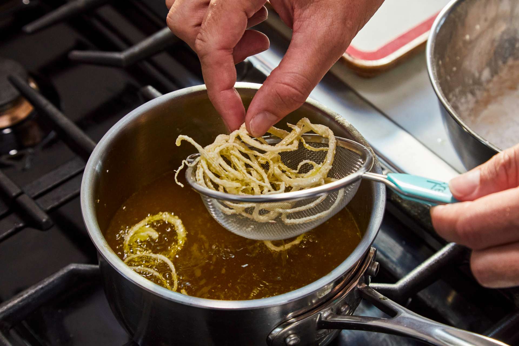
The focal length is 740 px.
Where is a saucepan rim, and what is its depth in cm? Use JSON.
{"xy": [195, 300], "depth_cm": 39.7}
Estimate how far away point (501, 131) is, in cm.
57.8
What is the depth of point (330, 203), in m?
0.48
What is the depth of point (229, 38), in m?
0.46
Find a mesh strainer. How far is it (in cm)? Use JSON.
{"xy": [306, 200], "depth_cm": 46.7}
